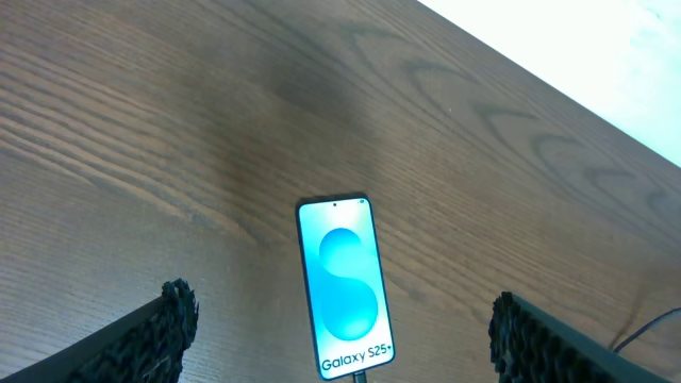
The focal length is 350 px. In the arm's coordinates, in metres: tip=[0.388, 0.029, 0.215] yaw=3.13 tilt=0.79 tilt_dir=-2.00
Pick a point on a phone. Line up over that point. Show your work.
Phone: at (334, 217)
Going straight down, the gripper lands at: (244, 289)
Gap right in the image ≈ 0.077 m
Gap up in the image ≈ 0.067 m
Image right, in the arm's axes = (cos(yaw), sin(yaw)) = (cos(3.13), sin(3.13)) = (-1.000, 0.012)
Image up, in the arm's axes = (-sin(yaw), cos(yaw)) = (-0.012, -1.000)
Move = gap right * image right + gap up * image up = 0.077 * (-1.000, 0.012) + 0.067 * (-0.012, -1.000) = (-0.078, -0.066) m
Goal = tip + move = (0.388, 0.029) + (-0.078, -0.066) = (0.310, -0.037) m
Distance to move = sqrt((-0.078)^2 + (-0.066)^2) = 0.102 m
Already lined up (within 0.02 m)? 0.102 >= 0.02, so no
